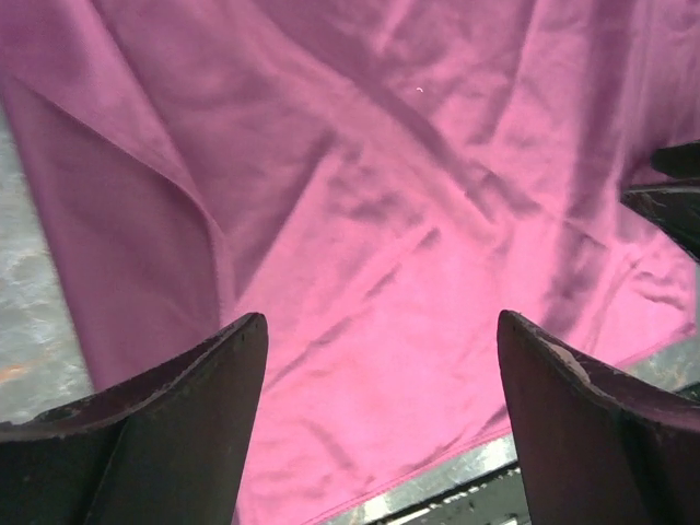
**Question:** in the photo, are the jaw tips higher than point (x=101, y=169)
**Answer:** No.

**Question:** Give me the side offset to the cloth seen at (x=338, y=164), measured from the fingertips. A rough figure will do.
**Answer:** The left/right displacement of the cloth relative to the tool tip is 0.02 meters left.

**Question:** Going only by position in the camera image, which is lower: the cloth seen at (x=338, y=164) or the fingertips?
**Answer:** The fingertips are lower in the camera image.

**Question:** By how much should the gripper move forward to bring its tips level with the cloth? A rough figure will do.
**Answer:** In the gripper's forward direction, the gap from the tips to the cloth measures 0.11 meters.

